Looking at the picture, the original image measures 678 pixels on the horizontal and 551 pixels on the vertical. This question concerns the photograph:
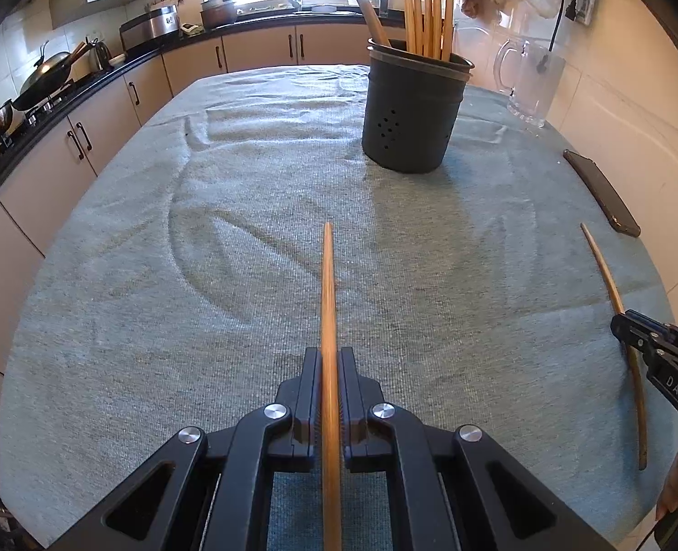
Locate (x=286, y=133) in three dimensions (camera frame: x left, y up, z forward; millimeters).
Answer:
(51, 141, 248)

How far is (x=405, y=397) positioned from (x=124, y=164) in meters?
0.35

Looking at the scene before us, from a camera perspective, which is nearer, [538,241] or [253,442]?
[253,442]

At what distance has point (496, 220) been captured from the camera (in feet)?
0.63

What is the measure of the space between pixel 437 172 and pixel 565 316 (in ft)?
0.52

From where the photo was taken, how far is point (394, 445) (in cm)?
6.2

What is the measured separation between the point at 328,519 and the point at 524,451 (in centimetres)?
10.3

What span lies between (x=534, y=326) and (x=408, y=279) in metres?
0.09

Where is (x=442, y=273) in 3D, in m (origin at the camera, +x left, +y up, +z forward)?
(-0.063, 0.001, 0.161)

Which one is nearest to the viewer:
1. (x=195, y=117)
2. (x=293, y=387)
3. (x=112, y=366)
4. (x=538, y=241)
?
(x=293, y=387)

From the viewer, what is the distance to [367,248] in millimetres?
169

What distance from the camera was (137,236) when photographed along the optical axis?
168 millimetres

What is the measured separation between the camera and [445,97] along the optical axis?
159 mm

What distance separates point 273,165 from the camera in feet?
0.70

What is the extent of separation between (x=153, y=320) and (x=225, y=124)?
23.7cm

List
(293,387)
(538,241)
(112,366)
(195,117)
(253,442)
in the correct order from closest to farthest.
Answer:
(253,442), (293,387), (112,366), (538,241), (195,117)

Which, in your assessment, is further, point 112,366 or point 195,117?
point 195,117

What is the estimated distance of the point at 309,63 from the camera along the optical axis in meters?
1.10

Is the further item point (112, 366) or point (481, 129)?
point (481, 129)

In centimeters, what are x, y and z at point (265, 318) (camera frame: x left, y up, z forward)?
(3.8, -2.2, 14.0)

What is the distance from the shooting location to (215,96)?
0.33 m

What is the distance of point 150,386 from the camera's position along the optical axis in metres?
0.11

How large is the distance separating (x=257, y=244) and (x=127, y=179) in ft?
0.62
